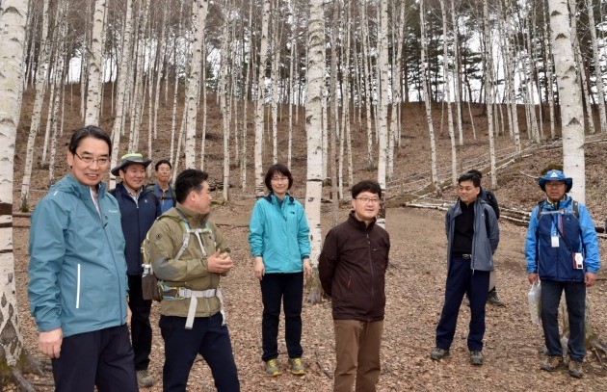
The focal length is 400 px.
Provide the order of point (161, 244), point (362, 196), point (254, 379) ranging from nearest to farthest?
point (161, 244) → point (362, 196) → point (254, 379)

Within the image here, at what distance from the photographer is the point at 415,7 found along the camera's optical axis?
103 ft

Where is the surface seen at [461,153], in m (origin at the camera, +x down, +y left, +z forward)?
(-2.85, -10.60, 26.86)

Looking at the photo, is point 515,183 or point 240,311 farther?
point 515,183

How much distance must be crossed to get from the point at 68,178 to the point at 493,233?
454 centimetres

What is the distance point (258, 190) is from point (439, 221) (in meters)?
6.73

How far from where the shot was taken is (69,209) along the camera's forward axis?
7.57 feet

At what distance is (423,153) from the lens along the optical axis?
27.9 m

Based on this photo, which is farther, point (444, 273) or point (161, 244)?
point (444, 273)

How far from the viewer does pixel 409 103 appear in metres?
41.8

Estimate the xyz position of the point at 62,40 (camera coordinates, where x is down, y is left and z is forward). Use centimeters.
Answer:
(-798, 1242, 2053)

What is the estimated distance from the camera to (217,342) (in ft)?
9.50

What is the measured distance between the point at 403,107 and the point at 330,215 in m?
28.3

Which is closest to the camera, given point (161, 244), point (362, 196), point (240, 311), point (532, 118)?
point (161, 244)

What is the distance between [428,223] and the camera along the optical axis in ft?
47.0

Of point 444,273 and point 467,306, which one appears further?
point 444,273

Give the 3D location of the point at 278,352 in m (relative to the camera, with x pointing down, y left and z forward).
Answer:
(1.87, 0.29, 4.76)

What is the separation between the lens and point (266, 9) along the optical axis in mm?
13594

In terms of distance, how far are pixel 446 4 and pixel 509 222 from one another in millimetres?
21653

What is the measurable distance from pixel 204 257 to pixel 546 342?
413 centimetres

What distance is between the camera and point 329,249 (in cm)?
346

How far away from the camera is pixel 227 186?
17.1 m

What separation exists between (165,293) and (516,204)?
15615mm
